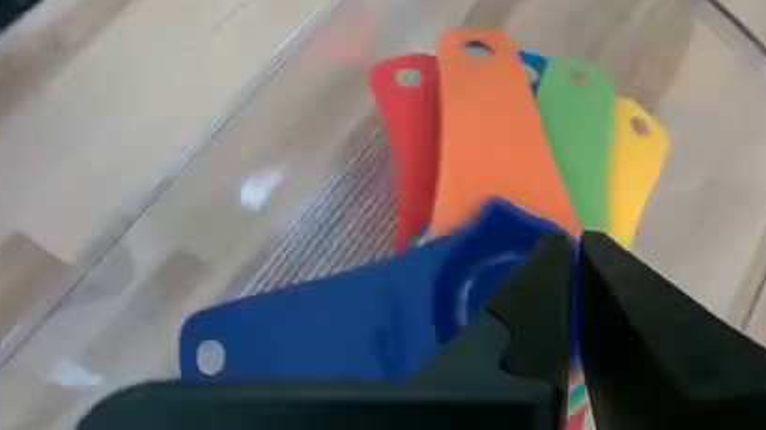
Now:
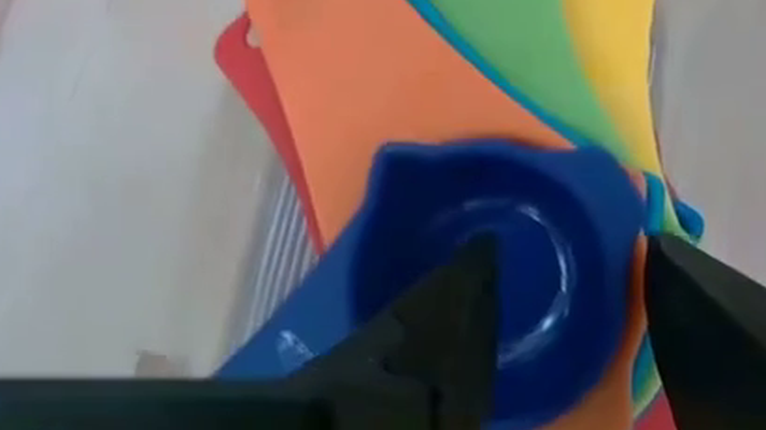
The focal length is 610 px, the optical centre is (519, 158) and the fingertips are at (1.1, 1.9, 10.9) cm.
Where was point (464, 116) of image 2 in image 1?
[543, 202]
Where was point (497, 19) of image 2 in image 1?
[571, 153]
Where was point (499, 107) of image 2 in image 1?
[563, 205]
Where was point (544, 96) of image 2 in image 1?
[586, 212]
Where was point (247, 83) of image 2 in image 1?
[392, 111]
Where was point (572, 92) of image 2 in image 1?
[600, 218]
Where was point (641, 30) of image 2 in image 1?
[640, 200]
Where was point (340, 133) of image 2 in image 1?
[472, 178]
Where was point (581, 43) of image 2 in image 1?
[609, 193]
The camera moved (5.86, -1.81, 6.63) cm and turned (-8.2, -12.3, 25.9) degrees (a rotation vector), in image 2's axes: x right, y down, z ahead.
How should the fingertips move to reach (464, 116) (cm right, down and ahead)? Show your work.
Same point in image 1: (543, 202)
Lens distortion: small
Corrected for the turn = (543, 202) rotated by (8.2, 12.3, -25.9) degrees = (671, 72)
Parallax in x = 671 - 464 = 207 px
Pixels from centre = 671 - 519 = 152 px
Depth = (focal length × move right - pixels from centre × move ahead) / parallax = (610 × 5.86 - 152 × 6.63) / 207 = (3574.6 - 1007.76) / 207 = 2566.84 / 207 = 12.4 cm
Right of the camera = (x - centre x) × depth / focal length = (464 - 519) × 12.4 / 610 = -1.1 cm
Down from the camera = (y - centre y) × depth / focal length = (116 - 158) × 12.4 / 610 = -0.9 cm
From the fingertips = (right, down, depth) - fingertips = (-1.1, -0.9, 12.4) - (1.1, 1.9, 10.9) = (-2.2, -2.8, 1.5) cm
Is that point where the fingertips would close? no
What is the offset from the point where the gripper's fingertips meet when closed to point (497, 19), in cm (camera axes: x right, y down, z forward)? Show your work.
Same point in image 1: (571, 153)
Lens distortion: small
Corrected for the turn = (571, 153) rotated by (8.2, 12.3, -25.9) degrees = (677, 12)
Parallax in x = 677 - 497 = 180 px
Pixels from centre = 677 - 519 = 158 px
Depth = (focal length × move right - pixels from centre × move ahead) / parallax = (610 × 5.86 - 158 × 6.63) / 180 = (3574.6 - 1047.54) / 180 = 2527.06 / 180 = 14.0 cm
Right of the camera = (x - centre x) × depth / focal length = (497 - 519) × 14.0 / 610 = -0.5 cm
Down from the camera = (y - centre y) × depth / focal length = (19 - 158) × 14.0 / 610 = -3.2 cm
From the fingertips = (right, down, depth) - fingertips = (-0.5, -3.2, 14.0) - (1.1, 1.9, 10.9) = (-1.6, -5.1, 3.1) cm
Is that point where the fingertips would close? no
